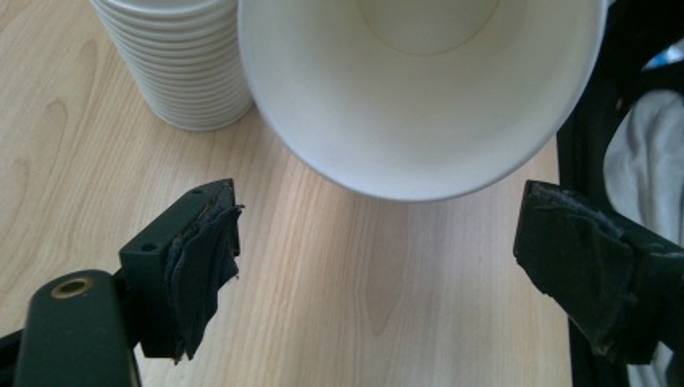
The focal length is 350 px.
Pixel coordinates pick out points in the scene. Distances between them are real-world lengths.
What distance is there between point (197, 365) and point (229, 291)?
0.040 m

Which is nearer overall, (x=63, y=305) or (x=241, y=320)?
(x=63, y=305)

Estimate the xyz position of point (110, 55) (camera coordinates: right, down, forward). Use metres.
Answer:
(-0.156, -0.093, 0.235)

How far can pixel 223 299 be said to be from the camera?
0.194 metres

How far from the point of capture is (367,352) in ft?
0.646

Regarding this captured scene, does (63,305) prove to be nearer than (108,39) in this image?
Yes

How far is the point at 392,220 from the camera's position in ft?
0.748

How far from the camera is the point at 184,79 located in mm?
180

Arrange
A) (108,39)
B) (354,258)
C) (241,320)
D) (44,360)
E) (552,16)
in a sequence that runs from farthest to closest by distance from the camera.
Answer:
(108,39)
(354,258)
(241,320)
(552,16)
(44,360)

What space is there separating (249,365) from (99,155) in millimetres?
153

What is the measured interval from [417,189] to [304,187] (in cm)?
12.8

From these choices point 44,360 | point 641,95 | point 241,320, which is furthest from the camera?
point 641,95

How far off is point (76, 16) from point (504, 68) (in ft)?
0.925

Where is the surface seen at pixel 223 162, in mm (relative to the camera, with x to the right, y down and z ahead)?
(-74, -20, 222)

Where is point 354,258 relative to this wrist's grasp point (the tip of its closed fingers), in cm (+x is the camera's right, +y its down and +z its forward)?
(-0.2, 3.4, 10.2)

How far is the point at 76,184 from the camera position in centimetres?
20.2

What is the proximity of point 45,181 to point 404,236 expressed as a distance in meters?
0.216

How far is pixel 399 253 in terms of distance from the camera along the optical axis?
0.724 ft

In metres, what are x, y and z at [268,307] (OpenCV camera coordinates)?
(-0.040, 0.065, 0.196)

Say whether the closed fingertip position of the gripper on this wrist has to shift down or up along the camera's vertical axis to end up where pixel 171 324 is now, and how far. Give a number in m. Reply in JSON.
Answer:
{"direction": "down", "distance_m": 0.020}

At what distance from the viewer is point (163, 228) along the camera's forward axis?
0.074 meters

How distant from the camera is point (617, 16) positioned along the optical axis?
34.5 centimetres

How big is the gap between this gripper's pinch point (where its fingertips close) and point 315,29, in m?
0.063

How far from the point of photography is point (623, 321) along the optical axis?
6.1 cm

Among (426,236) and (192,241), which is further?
(426,236)

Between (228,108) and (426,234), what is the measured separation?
15.0 centimetres

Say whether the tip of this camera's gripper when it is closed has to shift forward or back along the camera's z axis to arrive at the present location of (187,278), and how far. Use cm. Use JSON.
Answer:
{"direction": "back", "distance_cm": 4.0}
